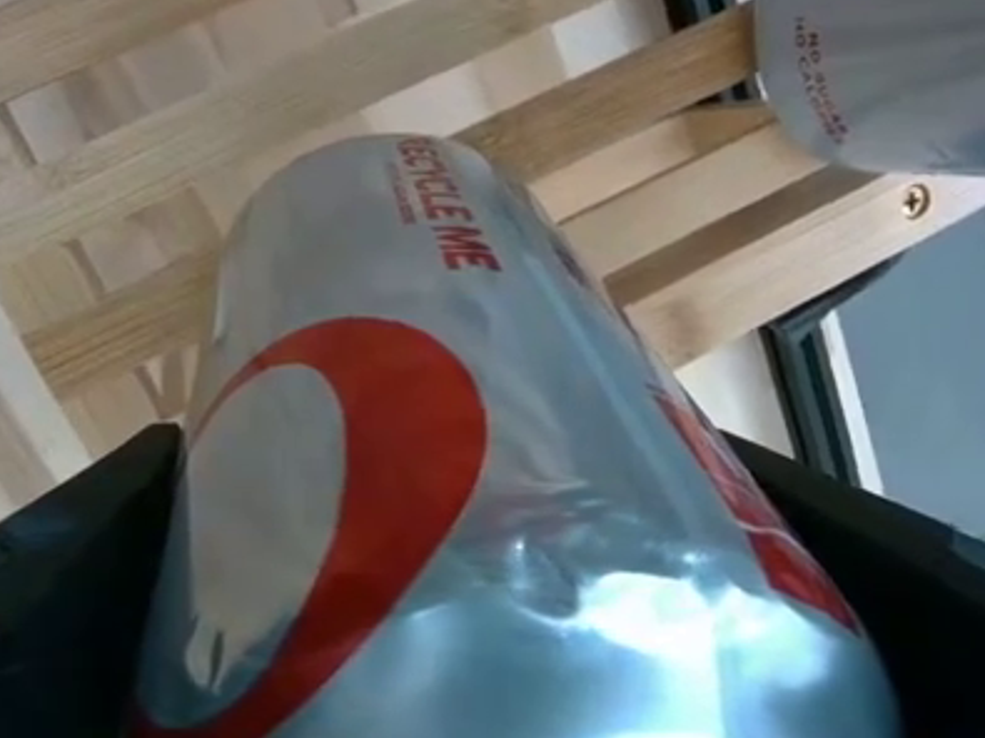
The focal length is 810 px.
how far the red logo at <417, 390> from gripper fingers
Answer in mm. It's 37 mm.
